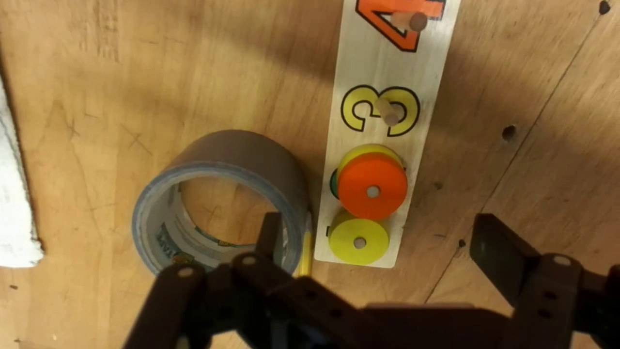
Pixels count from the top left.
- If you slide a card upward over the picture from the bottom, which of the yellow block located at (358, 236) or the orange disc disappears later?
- the orange disc
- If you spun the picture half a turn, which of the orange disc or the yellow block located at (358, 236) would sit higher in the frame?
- the yellow block
